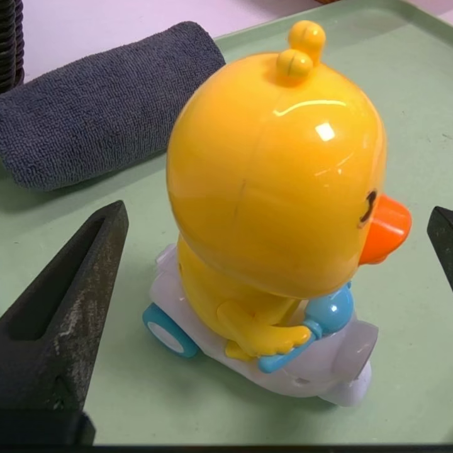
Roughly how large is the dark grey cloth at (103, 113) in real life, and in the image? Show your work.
True size ≈ 12.1 cm
Edges: (0, 157), (224, 62)
Size in the image = √((224 - 0)² + (157 - 62)²) = 243 px
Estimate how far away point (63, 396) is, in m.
0.076
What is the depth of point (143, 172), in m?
0.218
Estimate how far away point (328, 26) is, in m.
0.334
